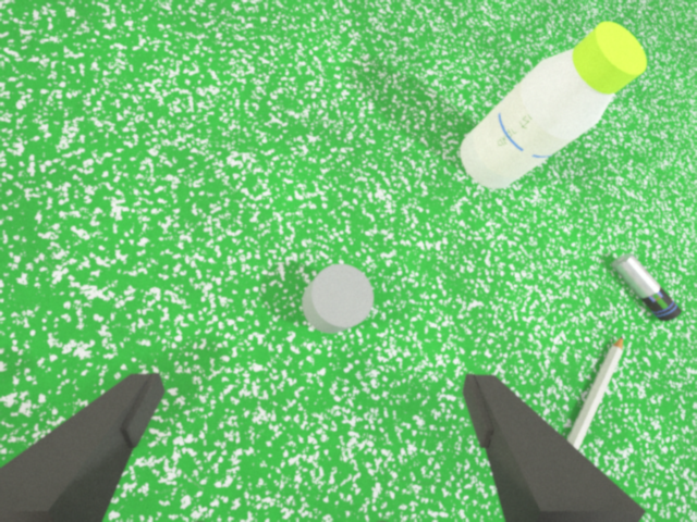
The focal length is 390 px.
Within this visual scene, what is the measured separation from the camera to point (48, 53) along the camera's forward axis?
0.639 feet

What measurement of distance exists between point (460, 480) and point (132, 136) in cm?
23.9

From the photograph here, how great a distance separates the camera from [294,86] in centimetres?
23.5

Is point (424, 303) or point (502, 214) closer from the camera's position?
point (424, 303)

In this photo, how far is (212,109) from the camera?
0.701ft

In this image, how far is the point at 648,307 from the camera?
0.27m

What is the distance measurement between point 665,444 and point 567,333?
91 mm

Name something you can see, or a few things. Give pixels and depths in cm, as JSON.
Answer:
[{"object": "battery", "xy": [646, 287], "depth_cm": 26.0}, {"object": "cylinder", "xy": [338, 299], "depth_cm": 18.0}, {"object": "bottle", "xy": [552, 106], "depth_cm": 19.5}, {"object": "pencil", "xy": [595, 395], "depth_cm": 22.8}]

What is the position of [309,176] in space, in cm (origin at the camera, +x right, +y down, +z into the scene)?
(-2.2, -4.8, 22.0)

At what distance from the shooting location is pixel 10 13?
19.5 cm

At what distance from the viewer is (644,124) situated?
1.105 feet

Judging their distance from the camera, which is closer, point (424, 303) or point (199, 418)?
point (199, 418)

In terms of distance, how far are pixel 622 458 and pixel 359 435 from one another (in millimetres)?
164

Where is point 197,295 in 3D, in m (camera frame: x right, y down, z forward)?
(-0.071, 0.016, 0.182)

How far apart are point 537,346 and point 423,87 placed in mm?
186

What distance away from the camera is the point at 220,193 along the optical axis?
0.658 feet

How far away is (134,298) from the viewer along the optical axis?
0.570 feet

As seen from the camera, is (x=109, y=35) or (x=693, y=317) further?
(x=693, y=317)
